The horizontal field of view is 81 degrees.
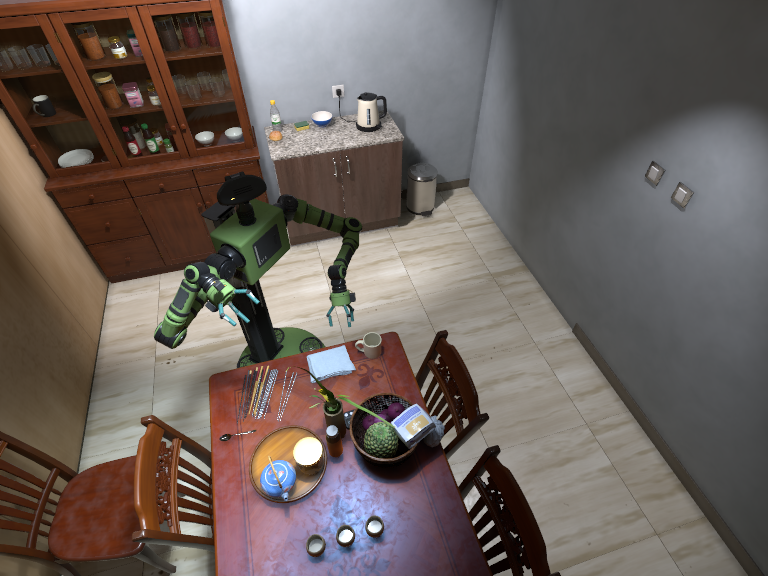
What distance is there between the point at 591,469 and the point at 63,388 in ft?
9.464

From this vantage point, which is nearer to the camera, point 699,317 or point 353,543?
point 353,543

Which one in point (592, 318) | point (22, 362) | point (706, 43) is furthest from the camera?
point (592, 318)

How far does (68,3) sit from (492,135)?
2745 mm

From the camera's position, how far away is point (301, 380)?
6.323 ft

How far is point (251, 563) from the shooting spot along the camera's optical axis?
146.7cm

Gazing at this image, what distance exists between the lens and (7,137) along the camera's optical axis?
2447 millimetres

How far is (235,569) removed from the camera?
145.5 cm

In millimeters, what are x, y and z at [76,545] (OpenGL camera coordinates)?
(-1213, -1016, -1784)

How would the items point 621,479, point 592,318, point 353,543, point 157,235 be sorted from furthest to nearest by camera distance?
point 157,235, point 592,318, point 621,479, point 353,543

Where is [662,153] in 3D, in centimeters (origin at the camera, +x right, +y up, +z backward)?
(127.2, 61.4, -206.5)

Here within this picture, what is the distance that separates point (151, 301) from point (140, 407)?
2.826 ft

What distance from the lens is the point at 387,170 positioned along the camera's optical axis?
129.78 inches

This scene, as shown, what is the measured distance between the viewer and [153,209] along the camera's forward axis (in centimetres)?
300.9

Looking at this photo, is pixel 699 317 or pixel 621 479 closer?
pixel 699 317

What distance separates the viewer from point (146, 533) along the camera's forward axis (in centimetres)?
136.5

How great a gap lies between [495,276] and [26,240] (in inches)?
115.05

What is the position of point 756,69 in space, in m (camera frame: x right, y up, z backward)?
(1.326, 0.778, -1.609)

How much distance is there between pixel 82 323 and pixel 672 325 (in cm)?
335.8

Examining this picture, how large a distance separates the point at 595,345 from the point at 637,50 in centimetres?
165.2

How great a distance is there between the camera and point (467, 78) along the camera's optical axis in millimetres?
3429

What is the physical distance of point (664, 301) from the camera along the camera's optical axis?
223.6 centimetres
